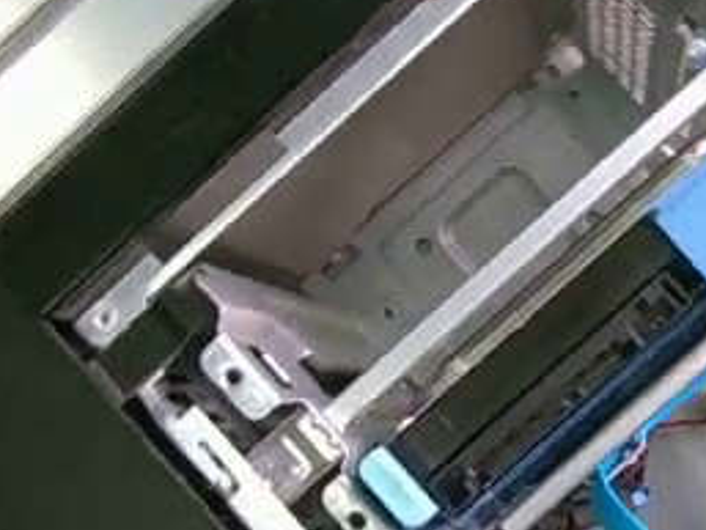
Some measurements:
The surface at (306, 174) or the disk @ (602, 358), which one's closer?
The disk @ (602, 358).
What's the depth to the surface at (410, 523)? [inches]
7.8 in.
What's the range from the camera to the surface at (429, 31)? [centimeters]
20.2 cm.
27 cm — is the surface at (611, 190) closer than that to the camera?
Yes.
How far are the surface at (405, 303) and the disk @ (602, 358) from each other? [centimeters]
16.4 cm.
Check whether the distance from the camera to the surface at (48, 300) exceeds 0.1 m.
Yes.
